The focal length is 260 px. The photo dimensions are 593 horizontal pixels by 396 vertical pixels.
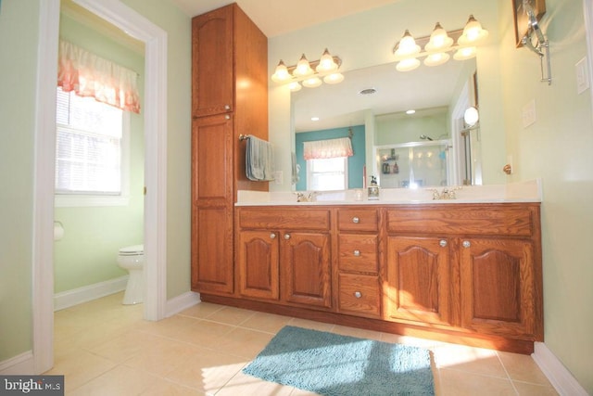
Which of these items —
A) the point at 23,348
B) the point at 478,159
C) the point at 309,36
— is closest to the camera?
the point at 23,348

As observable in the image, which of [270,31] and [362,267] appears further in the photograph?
[270,31]

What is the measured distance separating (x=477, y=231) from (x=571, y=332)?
53cm

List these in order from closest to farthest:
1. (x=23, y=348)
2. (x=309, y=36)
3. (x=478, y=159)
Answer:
(x=23, y=348) → (x=478, y=159) → (x=309, y=36)

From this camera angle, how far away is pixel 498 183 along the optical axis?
5.85 feet

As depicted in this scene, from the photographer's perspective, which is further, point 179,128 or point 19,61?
point 179,128

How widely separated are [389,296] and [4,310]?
1927mm

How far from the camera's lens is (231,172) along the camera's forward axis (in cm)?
212

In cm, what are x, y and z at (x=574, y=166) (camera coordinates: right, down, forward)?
(114, -13, 106)

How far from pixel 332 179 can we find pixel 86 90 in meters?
2.33

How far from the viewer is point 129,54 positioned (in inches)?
108

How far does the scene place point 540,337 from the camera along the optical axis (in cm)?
132

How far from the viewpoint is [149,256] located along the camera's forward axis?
6.33ft

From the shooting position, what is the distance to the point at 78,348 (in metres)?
1.52

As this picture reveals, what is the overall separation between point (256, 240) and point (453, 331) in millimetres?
1387

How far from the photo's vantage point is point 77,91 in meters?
2.26

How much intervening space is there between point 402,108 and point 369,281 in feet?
4.58

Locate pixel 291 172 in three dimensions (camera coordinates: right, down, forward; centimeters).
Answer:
(-5, -24, 245)

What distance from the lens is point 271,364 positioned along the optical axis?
1331 mm

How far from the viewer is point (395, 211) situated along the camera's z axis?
5.24 feet

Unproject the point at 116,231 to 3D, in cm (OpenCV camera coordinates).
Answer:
(-180, 33, 259)

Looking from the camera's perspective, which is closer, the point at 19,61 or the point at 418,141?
the point at 19,61

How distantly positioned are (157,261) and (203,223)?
0.45 meters
